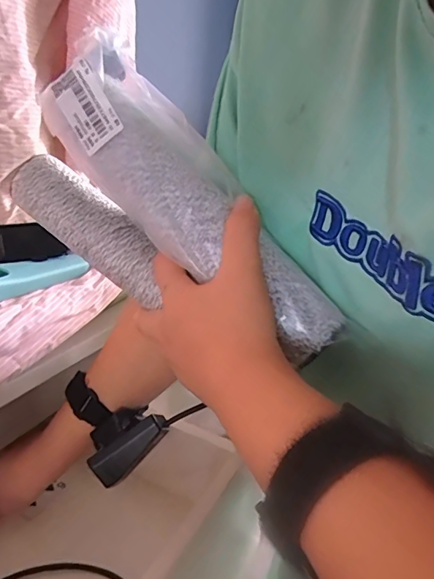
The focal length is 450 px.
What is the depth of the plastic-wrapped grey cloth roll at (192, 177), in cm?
29.2
